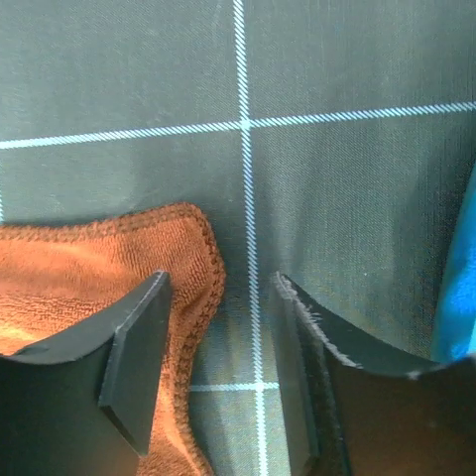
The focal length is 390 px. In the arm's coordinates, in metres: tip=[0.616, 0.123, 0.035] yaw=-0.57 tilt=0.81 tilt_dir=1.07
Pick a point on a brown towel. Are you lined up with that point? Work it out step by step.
Brown towel: pixel (0, 288)
Where the gripper would land if lowered vertically: (219, 282)
Offset right in the image ≈ -0.090 m
Offset up in the image ≈ -0.004 m
Image right, in the arm's axes = (cos(yaw), sin(yaw)) = (cos(-0.57), sin(-0.57)) = (0.842, -0.540)
Image up, in the arm's axes = (-sin(yaw), cos(yaw)) = (0.540, 0.842)
Move = offset right * image right + offset up * image up = -0.090 * (0.842, -0.540) + (-0.004) * (0.540, 0.842) = (-0.078, 0.045) m
Goal = tip + move = (0.616, 0.123) + (-0.078, 0.045) = (0.538, 0.168) m
Length of the move = sqrt((-0.078)^2 + 0.045^2) = 0.090 m
Lined up (within 0.02 m)? 0.090 >= 0.02, so no
